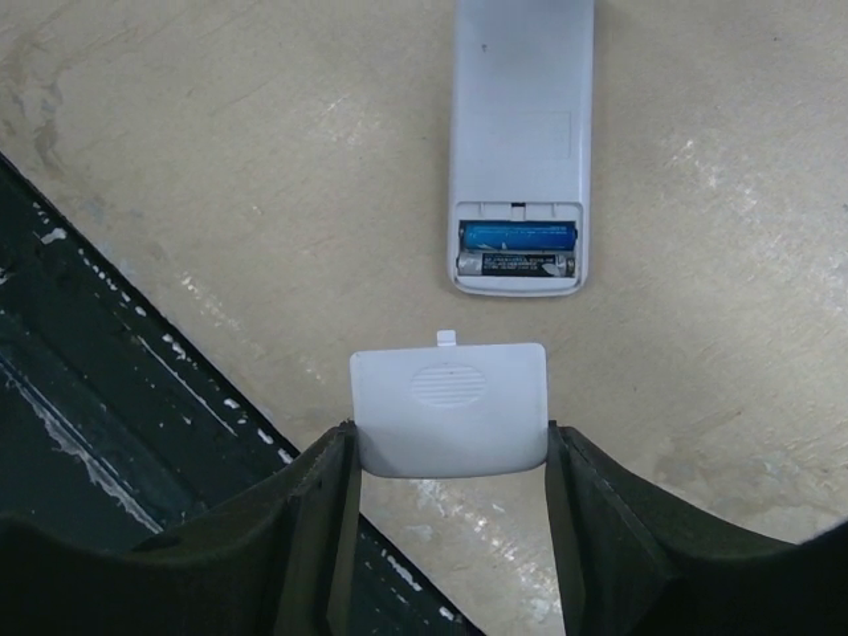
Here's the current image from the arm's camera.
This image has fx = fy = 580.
Question: If the robot picked up the blue battery and carried it to the battery cover at <447, 398>, would that object end up farther from the camera or closer to it than where it started?
Answer: closer

Question: The blue battery stays where it is. Does the battery cover at <447, 398> need to move up or down in the image to get there?
Answer: up

Question: Is the width of the battery cover at <447, 398> small enough for fingers that open to 2 centimetres? Reply YES or NO.
Answer: NO.

